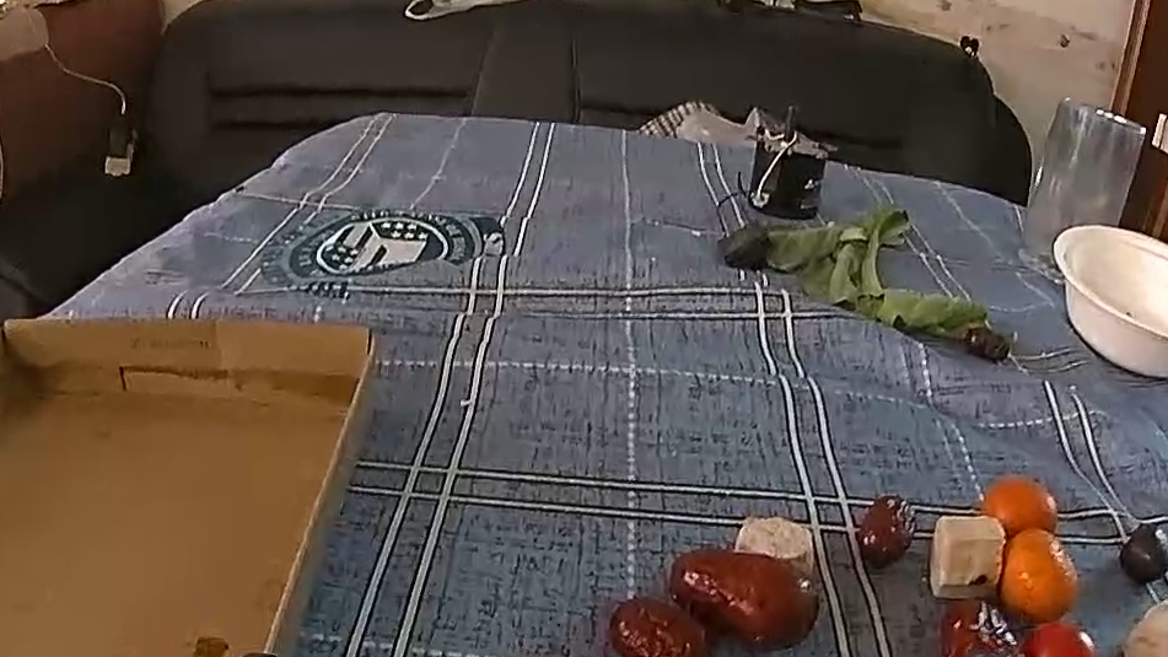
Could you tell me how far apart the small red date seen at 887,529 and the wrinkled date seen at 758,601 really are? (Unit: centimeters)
About 7.2 cm apart.
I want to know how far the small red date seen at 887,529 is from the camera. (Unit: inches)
About 10.3 in from the camera.
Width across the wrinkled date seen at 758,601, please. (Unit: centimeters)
I'd put it at 2.6 cm.
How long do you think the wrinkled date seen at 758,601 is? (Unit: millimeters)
Around 47 mm, longest side.
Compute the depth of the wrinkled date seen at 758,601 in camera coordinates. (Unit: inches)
8.6 in or so.
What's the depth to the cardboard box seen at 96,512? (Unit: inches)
Depth: 9.1 in.
